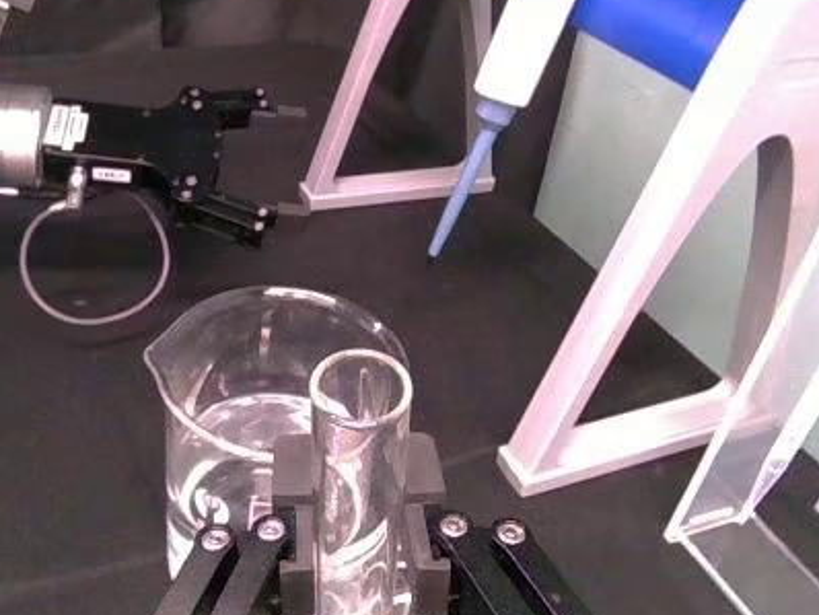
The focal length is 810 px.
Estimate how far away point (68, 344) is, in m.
0.470
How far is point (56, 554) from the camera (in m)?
0.357
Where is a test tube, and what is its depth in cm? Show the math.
Position in the image: (361, 389)
Edge pixels: (315, 487), (404, 487)
Size in pixels = 404 - 315 = 89 px
Actual size ≈ 1.5 cm
Depth = focal length · actual size / size in pixels = 810 · 1.5 / 89 = 13.7 cm
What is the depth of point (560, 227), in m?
1.068
